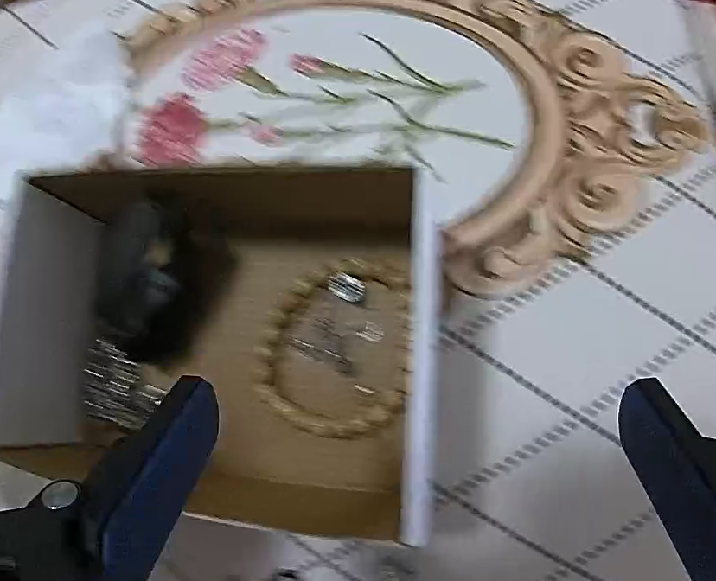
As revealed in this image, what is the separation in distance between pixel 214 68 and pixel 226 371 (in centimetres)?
16.0

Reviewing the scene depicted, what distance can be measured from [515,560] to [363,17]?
27.4 cm

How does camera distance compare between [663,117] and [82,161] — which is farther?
[82,161]

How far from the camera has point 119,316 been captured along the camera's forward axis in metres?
0.196

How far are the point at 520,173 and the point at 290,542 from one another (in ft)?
0.638

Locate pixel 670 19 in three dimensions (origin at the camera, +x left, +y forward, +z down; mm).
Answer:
(-169, 227, -146)

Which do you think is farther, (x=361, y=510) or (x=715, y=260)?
(x=715, y=260)

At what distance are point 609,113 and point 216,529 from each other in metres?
0.269

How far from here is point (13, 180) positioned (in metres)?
0.274

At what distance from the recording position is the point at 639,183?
217 mm

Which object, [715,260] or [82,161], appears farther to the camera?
[82,161]

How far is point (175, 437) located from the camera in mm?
95

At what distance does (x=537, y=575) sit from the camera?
19.6 cm

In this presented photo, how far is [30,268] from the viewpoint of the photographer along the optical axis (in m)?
0.204

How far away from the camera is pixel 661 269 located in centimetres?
20.9

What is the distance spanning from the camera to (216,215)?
0.728ft

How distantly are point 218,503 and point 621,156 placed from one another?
0.224 metres

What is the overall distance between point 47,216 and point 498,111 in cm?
21.6

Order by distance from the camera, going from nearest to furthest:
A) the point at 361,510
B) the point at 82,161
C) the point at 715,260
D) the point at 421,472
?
the point at 421,472 → the point at 361,510 → the point at 715,260 → the point at 82,161

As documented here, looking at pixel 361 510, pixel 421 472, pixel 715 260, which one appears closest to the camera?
pixel 421 472

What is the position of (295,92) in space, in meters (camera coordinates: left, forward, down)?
(0.033, 0.255, -0.099)

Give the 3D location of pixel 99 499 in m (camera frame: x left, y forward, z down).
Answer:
(0.043, 0.076, 0.035)

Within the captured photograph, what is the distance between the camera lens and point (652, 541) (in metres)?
0.189
